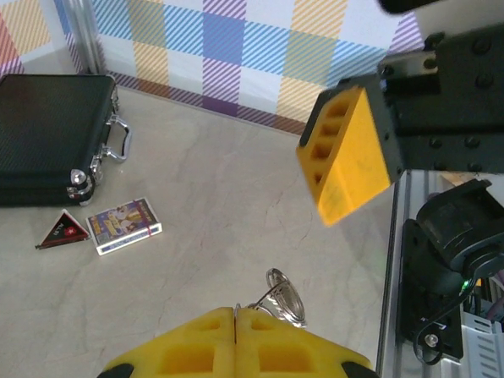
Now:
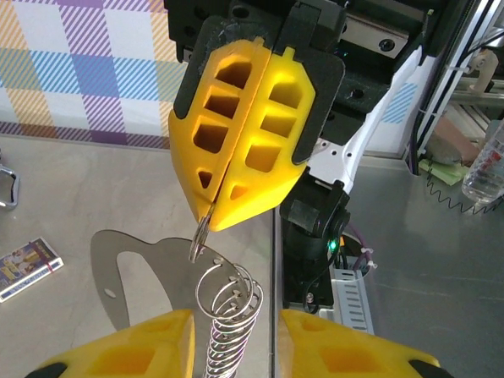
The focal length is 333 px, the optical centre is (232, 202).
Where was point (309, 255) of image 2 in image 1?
[437, 289]
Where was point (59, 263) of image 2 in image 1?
[158, 229]
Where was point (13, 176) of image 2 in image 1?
[127, 130]
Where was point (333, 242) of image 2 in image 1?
[469, 280]
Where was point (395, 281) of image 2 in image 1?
out of view
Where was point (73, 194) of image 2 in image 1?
[180, 159]
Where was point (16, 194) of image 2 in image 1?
[127, 148]
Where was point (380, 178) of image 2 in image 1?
out of view
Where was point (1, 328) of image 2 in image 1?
[97, 282]
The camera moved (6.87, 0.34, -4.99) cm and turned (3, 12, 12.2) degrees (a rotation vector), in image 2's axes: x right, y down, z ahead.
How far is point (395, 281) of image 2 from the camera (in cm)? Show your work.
Match in image 1: out of view, so can't triangulate
Depth ~ 49.8 cm
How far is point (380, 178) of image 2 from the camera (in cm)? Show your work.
Match in image 1: out of view, so can't triangulate
Depth ~ 68.6 cm
